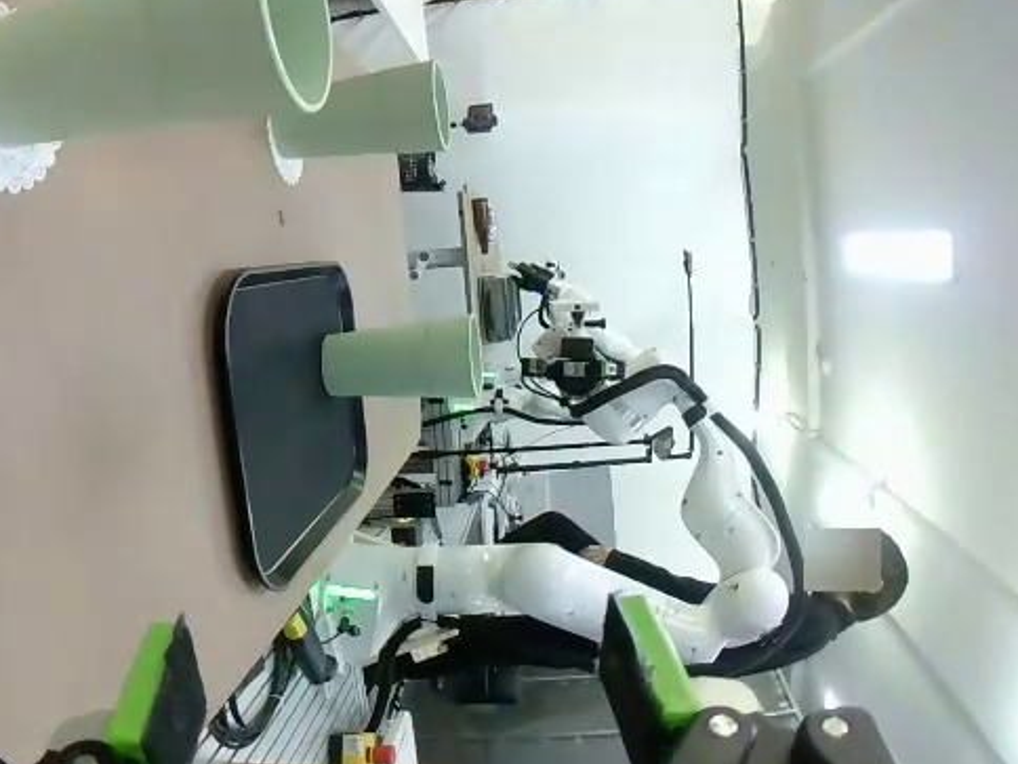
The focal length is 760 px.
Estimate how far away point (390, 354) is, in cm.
75.7
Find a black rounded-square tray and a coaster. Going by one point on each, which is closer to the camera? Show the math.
Black rounded-square tray: at (297, 449), depth ≈ 69.6 cm
Coaster: at (11, 171), depth ≈ 32.9 cm
Depths: 32.9 < 69.6
Closer to the camera: coaster
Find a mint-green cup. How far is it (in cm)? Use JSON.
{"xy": [213, 30], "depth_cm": 25.5}
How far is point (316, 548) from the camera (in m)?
0.690
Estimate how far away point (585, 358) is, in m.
1.098
